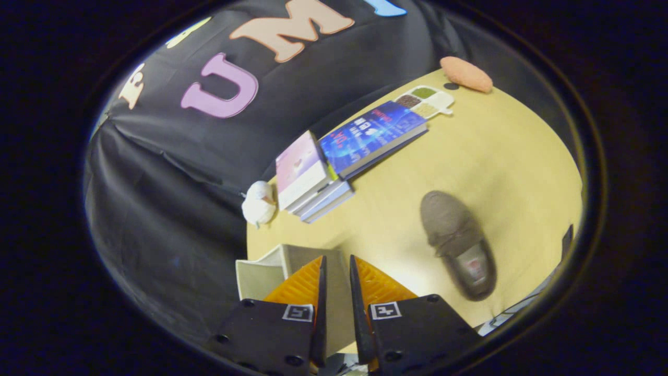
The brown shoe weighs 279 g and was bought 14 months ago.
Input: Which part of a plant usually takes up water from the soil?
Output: The roots
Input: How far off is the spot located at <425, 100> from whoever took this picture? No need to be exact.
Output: 39 cm.
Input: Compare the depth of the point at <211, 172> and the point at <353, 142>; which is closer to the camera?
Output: The point at <353, 142>.
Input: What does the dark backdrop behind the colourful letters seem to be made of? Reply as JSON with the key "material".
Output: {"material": "fabric"}
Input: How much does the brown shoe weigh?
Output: 279 g
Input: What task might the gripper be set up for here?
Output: Possibly handling the shoe on the table
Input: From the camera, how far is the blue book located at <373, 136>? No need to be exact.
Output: 39 cm.
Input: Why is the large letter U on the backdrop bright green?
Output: The letter U isn't green; it is purple.
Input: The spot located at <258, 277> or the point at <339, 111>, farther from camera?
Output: The point at <339, 111>.
